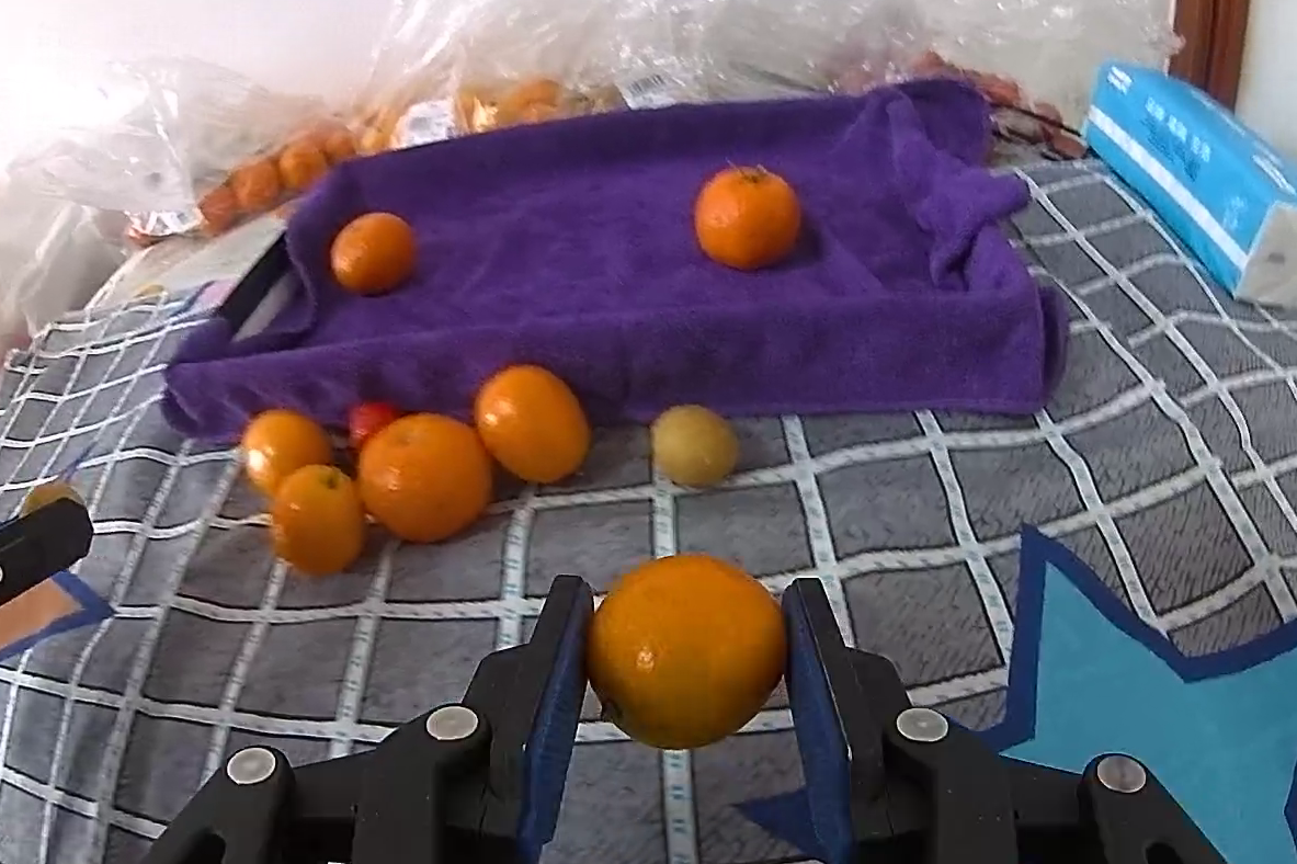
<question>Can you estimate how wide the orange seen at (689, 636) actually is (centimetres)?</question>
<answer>I'd put it at 3.1 centimetres.</answer>
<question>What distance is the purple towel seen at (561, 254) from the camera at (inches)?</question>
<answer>It's 11.6 inches away.</answer>
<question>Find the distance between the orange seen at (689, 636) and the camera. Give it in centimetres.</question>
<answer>Looks like 10.0 centimetres.</answer>
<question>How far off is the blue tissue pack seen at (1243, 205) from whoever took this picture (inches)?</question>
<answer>I'd say 8.2 inches.</answer>
